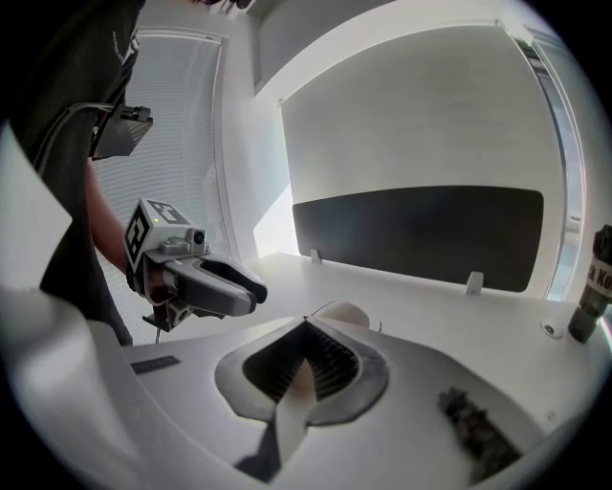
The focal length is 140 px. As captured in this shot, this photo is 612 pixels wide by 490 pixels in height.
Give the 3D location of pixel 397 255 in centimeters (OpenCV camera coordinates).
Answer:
(24.7, 3.0, 36.4)

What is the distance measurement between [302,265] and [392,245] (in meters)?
0.35

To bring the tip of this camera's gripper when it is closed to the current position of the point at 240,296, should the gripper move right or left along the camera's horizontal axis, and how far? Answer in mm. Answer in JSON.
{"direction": "left", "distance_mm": 54}

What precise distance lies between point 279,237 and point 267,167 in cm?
43.5

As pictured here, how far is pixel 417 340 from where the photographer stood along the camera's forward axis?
7.30 inches

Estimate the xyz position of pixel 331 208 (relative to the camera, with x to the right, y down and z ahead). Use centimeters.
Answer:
(7.7, -12.2, 47.7)

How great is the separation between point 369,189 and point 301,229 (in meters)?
0.33

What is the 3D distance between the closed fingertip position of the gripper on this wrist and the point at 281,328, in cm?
1.9

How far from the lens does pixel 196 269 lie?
12.7 centimetres

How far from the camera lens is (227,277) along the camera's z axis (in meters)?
0.18

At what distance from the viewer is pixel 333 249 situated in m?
0.53

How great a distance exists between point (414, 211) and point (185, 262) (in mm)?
444

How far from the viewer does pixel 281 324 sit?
99 millimetres

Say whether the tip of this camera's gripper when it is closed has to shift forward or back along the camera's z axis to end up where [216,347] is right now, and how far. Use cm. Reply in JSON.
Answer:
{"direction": "back", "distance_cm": 5.2}

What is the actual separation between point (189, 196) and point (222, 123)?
42.5 cm

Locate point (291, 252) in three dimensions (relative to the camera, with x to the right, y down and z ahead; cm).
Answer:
(-11.5, 5.4, 94.7)

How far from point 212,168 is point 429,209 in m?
0.87

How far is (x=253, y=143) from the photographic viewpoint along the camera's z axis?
69.8 centimetres

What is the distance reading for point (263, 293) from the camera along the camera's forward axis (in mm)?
161

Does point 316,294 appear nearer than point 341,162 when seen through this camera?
Yes

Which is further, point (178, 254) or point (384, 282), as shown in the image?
point (384, 282)

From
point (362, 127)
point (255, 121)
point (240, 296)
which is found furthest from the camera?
point (255, 121)

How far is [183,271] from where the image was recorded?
0.11 meters

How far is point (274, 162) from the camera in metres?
0.80

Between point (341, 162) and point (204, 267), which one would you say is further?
point (341, 162)

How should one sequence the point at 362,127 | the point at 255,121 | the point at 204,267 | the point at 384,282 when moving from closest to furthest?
the point at 204,267
the point at 384,282
the point at 362,127
the point at 255,121

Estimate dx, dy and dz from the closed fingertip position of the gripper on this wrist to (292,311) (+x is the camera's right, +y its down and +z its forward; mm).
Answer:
(-32, 108, 219)
